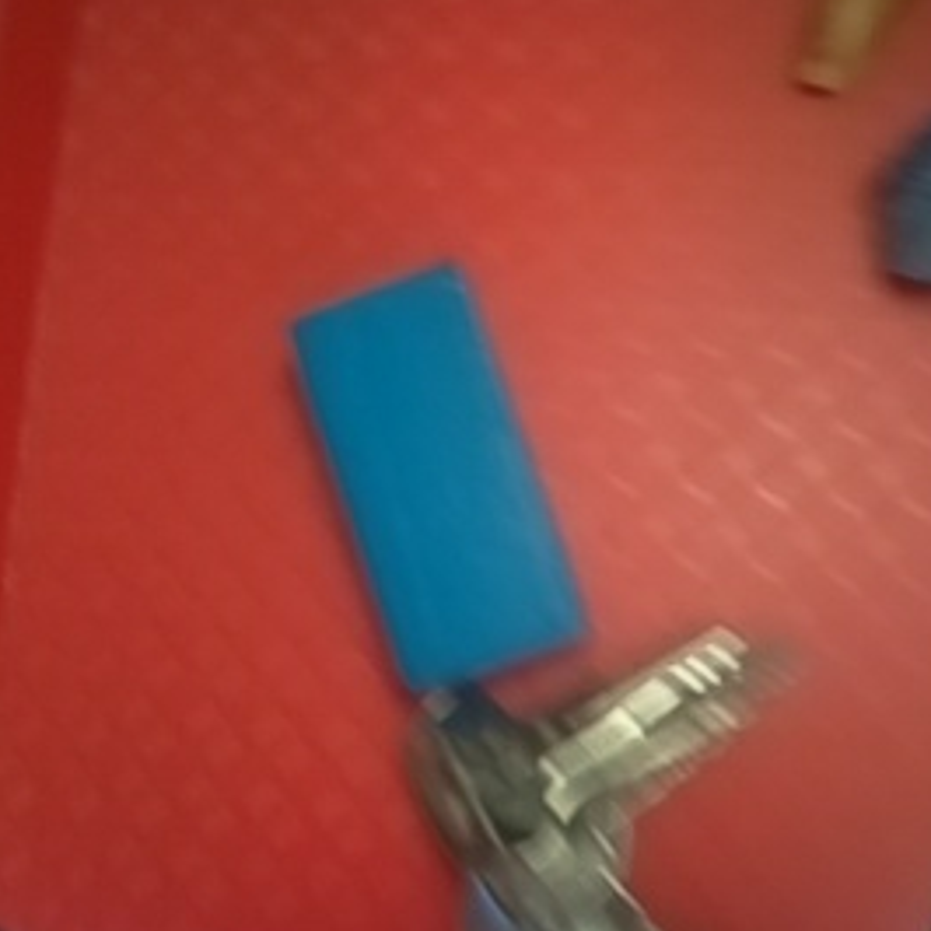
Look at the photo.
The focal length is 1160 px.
Is the breadth of the block seen at (474, 579) smaller than 0.05 m? Answer: Yes
So how long's the block seen at (474, 579)? Answer: 0.062 m
